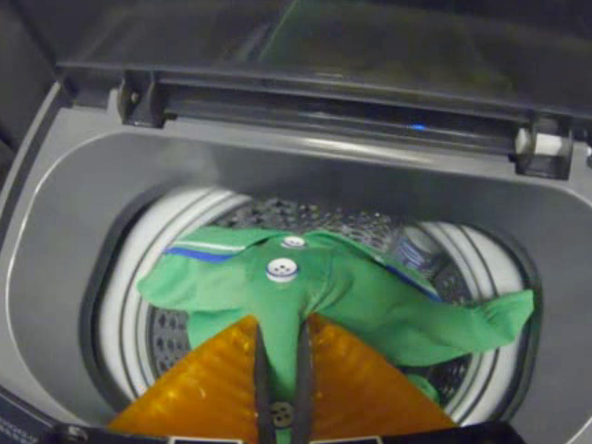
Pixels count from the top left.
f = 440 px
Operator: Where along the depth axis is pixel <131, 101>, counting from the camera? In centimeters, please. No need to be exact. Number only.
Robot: 23
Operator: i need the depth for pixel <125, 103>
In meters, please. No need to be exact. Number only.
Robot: 0.23
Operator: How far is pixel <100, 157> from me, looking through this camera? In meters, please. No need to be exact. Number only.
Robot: 0.25
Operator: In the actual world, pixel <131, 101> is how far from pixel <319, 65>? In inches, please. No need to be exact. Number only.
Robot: 4
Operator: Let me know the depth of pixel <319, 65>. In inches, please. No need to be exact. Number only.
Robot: 8
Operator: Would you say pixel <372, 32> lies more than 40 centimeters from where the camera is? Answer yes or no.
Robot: no
